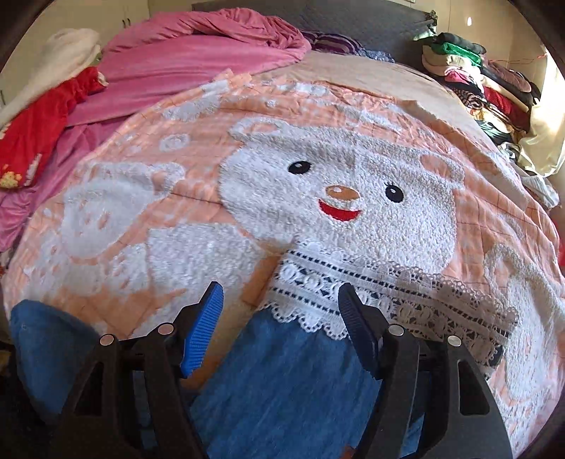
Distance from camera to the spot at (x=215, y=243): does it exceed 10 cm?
yes
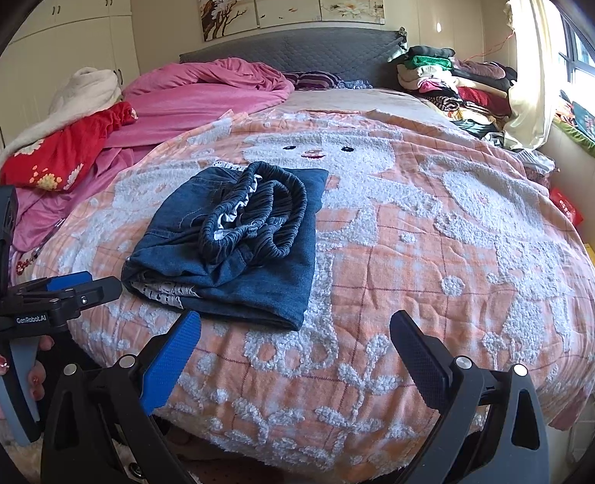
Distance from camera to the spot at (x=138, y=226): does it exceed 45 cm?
no
